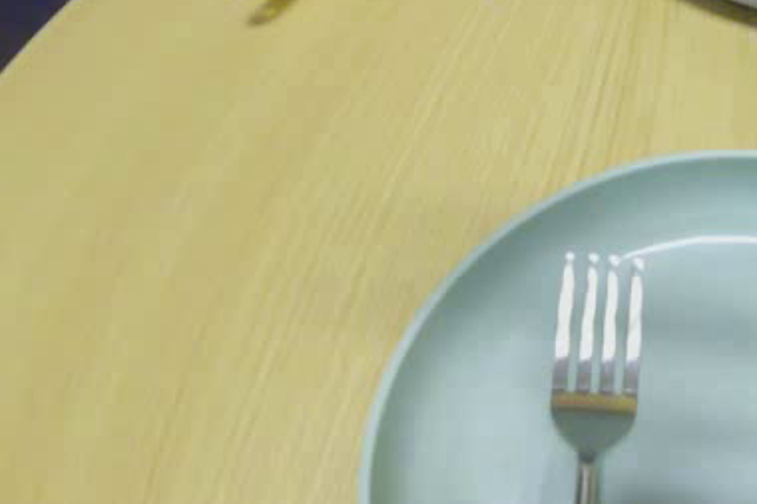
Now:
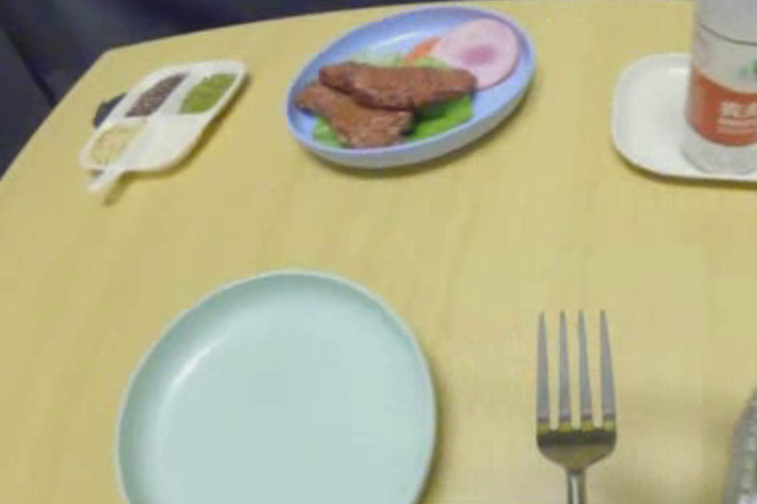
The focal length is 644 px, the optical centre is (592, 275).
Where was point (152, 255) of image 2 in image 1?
[363, 101]
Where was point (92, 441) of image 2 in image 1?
[231, 472]
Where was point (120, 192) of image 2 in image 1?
[286, 4]
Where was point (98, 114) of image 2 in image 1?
out of view
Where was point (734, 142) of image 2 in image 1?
out of view
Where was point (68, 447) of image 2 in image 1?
[167, 477]
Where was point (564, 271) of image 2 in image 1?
out of view
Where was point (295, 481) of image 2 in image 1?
out of view
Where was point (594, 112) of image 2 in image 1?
out of view
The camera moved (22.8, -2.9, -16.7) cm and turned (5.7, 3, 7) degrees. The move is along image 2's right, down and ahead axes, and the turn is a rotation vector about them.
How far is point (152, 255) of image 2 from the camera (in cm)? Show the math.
Same point in image 1: (363, 101)
Lens distortion: too large to triangulate
Depth by eye ≈ 42.0 cm
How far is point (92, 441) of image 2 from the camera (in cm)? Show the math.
Same point in image 1: (231, 472)
Lens distortion: too large to triangulate
Depth by eye ≈ 32.1 cm
